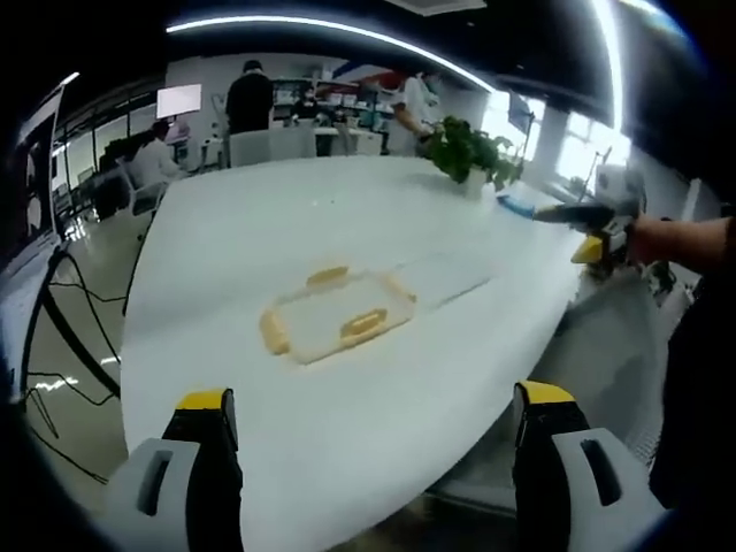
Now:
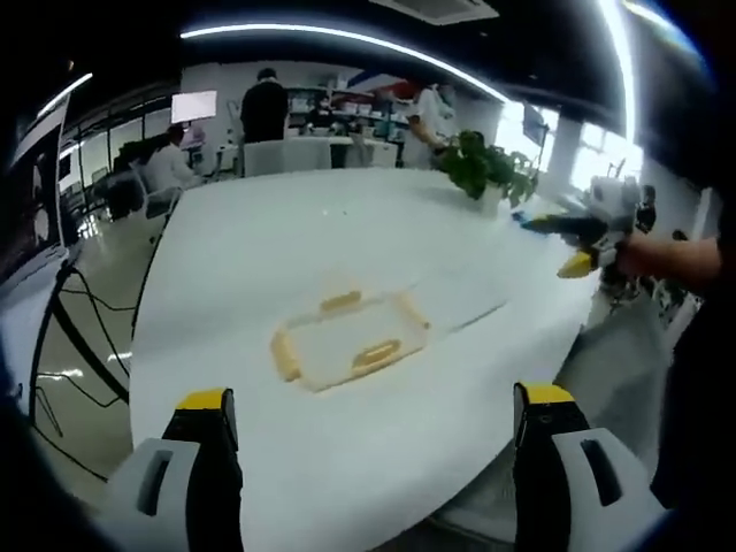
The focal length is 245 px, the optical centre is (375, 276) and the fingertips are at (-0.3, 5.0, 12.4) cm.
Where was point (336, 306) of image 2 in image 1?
[322, 280]
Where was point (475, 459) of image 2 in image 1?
[469, 433]
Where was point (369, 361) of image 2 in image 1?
[356, 331]
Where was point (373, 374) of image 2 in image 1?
[361, 345]
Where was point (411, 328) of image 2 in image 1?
[397, 300]
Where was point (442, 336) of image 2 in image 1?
[430, 310]
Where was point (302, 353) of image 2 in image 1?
[291, 328]
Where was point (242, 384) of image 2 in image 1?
[232, 362]
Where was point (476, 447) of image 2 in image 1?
[469, 420]
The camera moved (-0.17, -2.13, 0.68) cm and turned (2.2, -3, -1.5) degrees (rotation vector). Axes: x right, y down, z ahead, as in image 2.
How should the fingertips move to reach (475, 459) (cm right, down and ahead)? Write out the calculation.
Same point in image 1: (469, 433)
Lens distortion: too large to triangulate
Estimated depth ≈ 18.5 cm
Right of the camera ≈ 10.5 cm
Down from the camera ≈ 19.1 cm
Offset = (right, down, depth) - fingertips = (10.5, 19.1, 18.5) - (-0.3, 5.0, 12.4) = (10.8, 14.1, 6.1) cm
Is that point where the fingertips would close? no
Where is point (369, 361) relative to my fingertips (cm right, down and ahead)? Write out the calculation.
Same point in image 1: (356, 331)
Lens distortion: too large to triangulate
Estimated depth ≈ 26.2 cm
Right of the camera ≈ -0.6 cm
Down from the camera ≈ 9.5 cm
Offset = (right, down, depth) - fingertips = (-0.6, 9.5, 26.2) - (-0.3, 5.0, 12.4) = (-0.3, 4.5, 13.8) cm
Is that point where the fingertips would close? no
